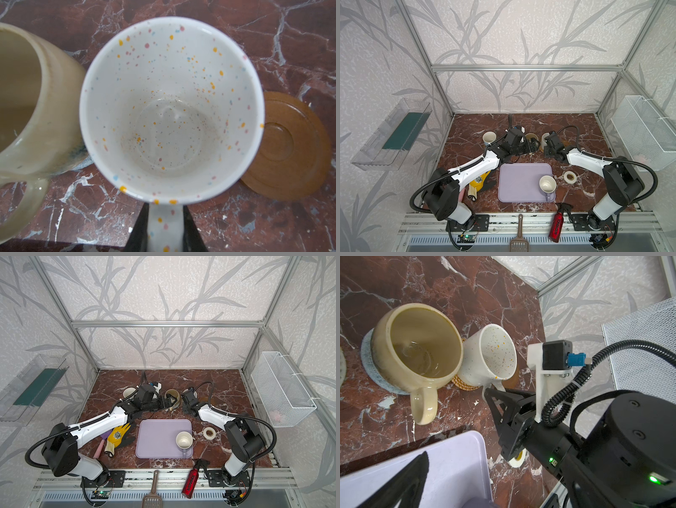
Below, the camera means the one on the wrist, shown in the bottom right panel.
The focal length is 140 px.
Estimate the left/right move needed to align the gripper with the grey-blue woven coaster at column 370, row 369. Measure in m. Best guess: 0.167 m to the left.
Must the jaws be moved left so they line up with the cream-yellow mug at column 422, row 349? yes
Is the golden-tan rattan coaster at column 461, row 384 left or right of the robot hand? left
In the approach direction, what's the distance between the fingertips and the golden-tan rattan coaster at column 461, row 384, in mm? Approx. 196 mm.
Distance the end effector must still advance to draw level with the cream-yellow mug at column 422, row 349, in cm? Estimated 17.4 cm.
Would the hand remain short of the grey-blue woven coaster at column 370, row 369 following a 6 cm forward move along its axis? yes
